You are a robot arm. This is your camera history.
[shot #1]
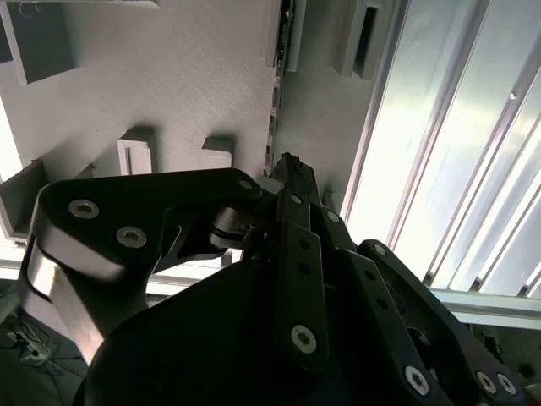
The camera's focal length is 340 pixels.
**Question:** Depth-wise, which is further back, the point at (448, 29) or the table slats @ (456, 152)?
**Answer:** The table slats @ (456, 152), I'd say.

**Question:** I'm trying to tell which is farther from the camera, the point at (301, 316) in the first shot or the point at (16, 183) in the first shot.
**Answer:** It would be the point at (16, 183) in the first shot.

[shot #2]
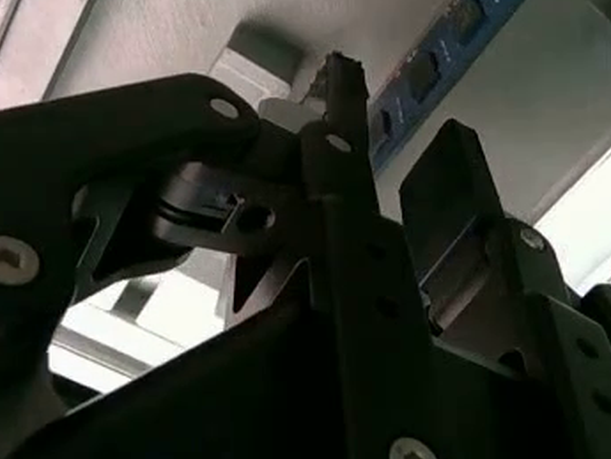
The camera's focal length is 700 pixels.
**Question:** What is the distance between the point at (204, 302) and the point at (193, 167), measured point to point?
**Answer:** Looks like 123 millimeters.

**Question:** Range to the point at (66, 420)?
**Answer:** 67 millimeters or so.

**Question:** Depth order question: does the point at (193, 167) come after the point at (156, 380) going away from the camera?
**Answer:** Yes.

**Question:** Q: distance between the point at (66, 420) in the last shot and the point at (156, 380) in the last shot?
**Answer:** ~10 millimeters

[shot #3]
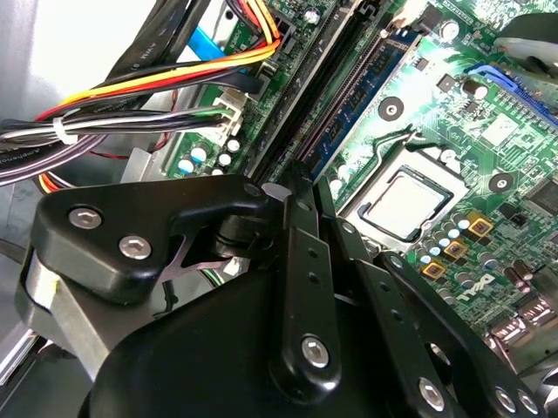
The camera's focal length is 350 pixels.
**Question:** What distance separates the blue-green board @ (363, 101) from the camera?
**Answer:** Somewhere near 151 millimeters.

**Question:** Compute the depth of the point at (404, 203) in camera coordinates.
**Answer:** 185 millimeters, roughly.

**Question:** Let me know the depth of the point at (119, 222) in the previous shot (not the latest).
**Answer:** I'd estimate 104 millimeters.

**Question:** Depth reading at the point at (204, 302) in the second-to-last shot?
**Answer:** 221 millimeters from the camera.

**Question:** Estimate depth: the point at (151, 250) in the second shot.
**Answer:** Its depth is about 107 millimeters.

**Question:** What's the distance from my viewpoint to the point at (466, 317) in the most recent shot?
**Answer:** I'd estimate 237 millimeters.

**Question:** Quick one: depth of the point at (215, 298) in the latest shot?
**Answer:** Its depth is about 77 millimeters.

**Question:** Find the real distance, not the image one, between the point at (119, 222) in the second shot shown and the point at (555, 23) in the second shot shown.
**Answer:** The distance is about 108 millimeters.

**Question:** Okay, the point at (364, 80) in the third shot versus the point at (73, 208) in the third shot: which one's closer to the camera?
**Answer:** Looks like the point at (73, 208) in the third shot.

